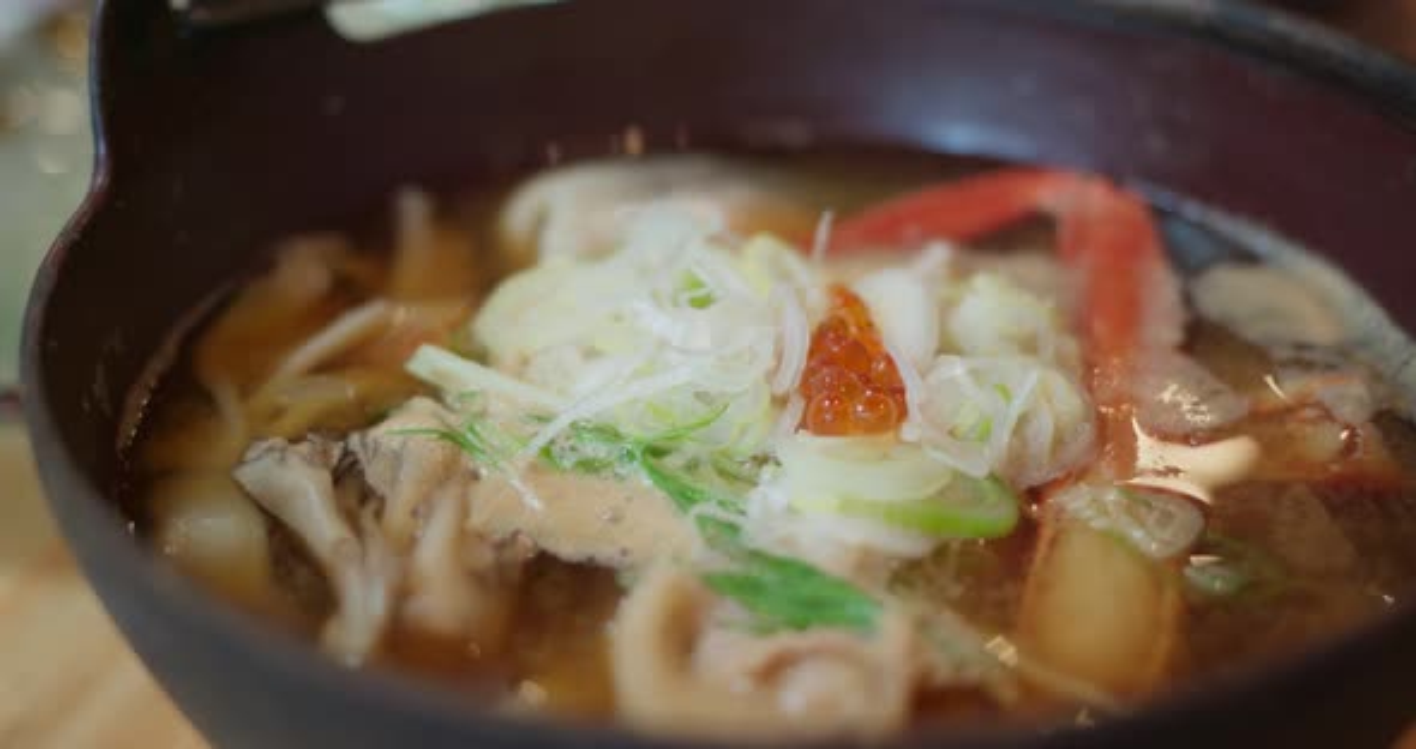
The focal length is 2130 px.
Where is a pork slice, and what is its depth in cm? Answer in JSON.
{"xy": [754, 670], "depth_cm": 22.6}
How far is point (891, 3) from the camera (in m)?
0.336
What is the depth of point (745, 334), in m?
0.271
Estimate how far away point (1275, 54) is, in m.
0.308
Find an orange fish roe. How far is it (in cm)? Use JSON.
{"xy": [850, 373], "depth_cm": 26.4}
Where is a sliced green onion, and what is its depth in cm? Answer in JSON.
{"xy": [934, 512], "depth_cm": 25.2}
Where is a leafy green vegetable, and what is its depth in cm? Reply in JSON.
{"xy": [694, 493], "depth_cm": 25.7}
